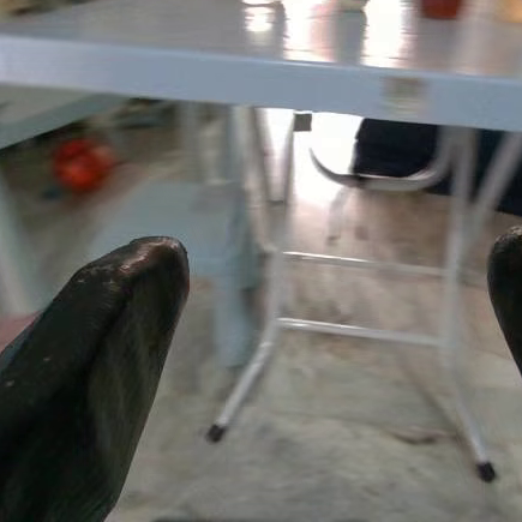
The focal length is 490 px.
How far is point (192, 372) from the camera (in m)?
1.029
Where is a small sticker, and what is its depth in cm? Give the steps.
Location: (405, 93)
Endpoints: (384, 97), (425, 97)
Apparent size = 425 − 384 = 41 px
Actual size ≈ 3.4 cm
Distance = focal length × actual size / apparent size = 490 × 3.4 / 41 = 40.6 cm
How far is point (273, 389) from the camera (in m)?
1.001
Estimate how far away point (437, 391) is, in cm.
101.0
